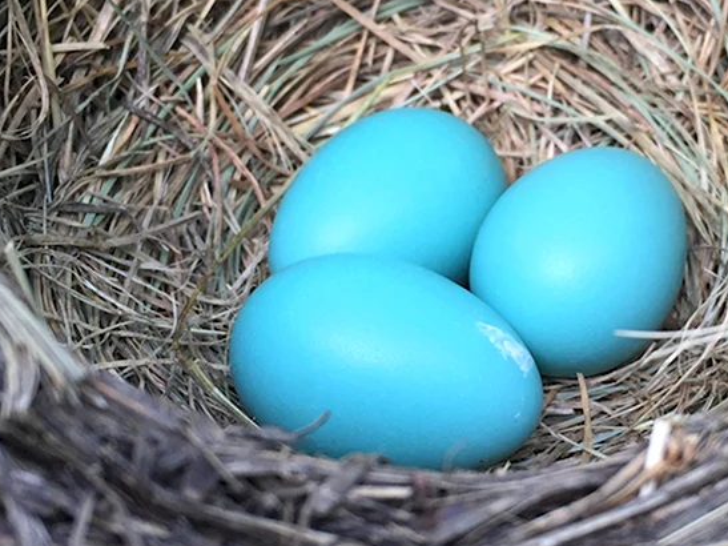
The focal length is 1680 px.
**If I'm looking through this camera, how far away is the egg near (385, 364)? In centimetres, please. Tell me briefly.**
15.9 cm or so.

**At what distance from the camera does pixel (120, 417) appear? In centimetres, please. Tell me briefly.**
Depth: 12.7 cm.

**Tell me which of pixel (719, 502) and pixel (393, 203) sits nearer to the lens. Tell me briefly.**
I'd say pixel (719, 502).

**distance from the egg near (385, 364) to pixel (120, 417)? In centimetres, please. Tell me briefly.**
I'd say 3.7 cm.

